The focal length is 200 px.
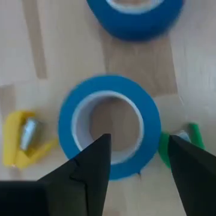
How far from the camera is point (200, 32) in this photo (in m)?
0.121

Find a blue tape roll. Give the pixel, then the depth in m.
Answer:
(109, 122), 0.137 m

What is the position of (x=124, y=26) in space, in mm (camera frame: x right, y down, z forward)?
(9, -47, 112)

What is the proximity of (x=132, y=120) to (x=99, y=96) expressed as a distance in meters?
0.031

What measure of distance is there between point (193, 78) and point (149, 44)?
3.7 centimetres

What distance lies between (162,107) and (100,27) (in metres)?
0.070

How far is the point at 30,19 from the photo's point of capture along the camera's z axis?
14.9cm

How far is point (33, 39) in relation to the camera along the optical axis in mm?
149

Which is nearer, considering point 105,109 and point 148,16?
point 148,16

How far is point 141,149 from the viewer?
109 millimetres

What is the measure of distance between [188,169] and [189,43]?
0.083m

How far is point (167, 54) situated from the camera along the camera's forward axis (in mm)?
127

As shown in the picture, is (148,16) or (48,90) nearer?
(148,16)

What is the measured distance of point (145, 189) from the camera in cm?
13.2

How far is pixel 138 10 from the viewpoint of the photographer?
0.106m

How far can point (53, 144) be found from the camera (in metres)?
0.142

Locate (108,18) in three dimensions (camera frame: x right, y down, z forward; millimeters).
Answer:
(1, -51, 112)

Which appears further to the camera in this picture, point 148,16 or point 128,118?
point 128,118
